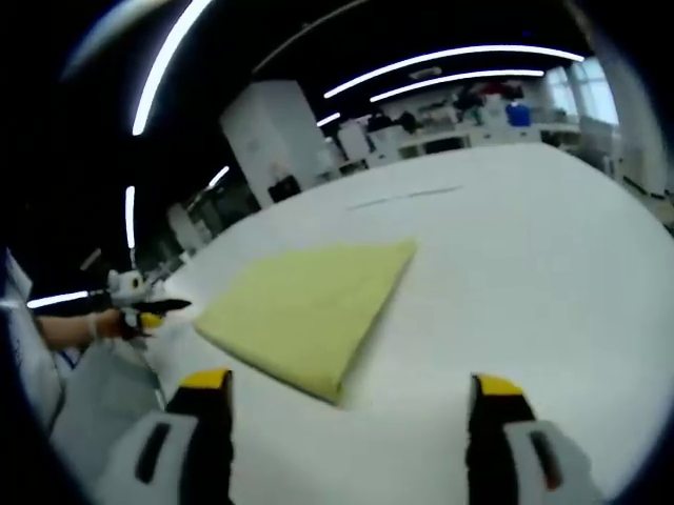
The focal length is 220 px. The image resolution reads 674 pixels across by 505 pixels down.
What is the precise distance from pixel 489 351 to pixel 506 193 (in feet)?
1.097

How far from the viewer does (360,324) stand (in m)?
0.202

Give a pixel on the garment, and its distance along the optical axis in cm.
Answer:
(305,305), 26.8 cm

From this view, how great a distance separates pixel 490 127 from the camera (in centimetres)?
152.8

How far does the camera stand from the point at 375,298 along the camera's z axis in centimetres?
22.6

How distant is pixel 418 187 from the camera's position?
504mm

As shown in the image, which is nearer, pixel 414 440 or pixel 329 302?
pixel 414 440

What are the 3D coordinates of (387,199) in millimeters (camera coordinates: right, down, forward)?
(99, -177, 516)

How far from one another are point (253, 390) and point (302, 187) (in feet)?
9.626

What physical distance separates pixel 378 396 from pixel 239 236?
1.100 meters

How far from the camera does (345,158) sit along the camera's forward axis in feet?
8.418

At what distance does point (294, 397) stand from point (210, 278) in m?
0.598

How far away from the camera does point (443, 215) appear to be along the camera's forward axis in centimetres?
33.1

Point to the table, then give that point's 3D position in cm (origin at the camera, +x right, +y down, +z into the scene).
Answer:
(527,263), at (18.6, -0.8, 17.3)

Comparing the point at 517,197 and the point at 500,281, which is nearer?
the point at 500,281

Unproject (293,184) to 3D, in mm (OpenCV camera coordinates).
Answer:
(-704, -1146, 2699)

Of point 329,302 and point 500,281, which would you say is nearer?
point 500,281

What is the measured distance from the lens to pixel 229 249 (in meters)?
0.851

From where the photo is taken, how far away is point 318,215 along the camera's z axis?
651 mm
